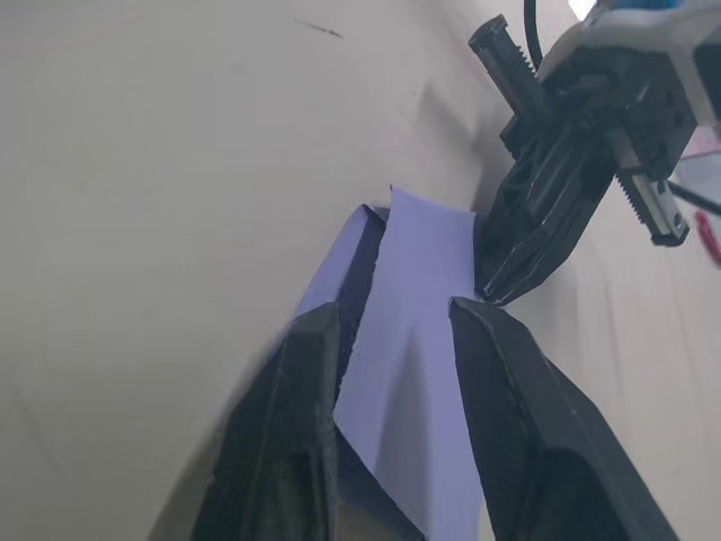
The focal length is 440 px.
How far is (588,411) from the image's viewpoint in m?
0.064

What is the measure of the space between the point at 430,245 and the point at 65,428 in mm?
104

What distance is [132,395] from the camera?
0.078m

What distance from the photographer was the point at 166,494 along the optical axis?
0.077 metres

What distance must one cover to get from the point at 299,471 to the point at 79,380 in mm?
42

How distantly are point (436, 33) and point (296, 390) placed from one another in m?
0.197

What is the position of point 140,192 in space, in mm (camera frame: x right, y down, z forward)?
(-45, -15, 90)

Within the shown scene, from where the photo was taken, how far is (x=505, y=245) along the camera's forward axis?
15.4cm

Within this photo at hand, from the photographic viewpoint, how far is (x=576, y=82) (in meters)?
0.168

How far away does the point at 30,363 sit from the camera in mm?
70

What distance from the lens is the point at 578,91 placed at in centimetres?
16.6

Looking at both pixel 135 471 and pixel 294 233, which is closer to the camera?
pixel 135 471

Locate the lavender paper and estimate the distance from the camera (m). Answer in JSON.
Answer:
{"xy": [400, 339], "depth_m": 0.116}

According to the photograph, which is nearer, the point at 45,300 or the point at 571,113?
the point at 45,300

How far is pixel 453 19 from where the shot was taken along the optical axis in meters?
0.226

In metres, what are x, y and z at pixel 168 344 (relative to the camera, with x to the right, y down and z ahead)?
(-0.037, 0.015, 0.085)

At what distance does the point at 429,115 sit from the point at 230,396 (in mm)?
136

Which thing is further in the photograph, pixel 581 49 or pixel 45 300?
pixel 581 49
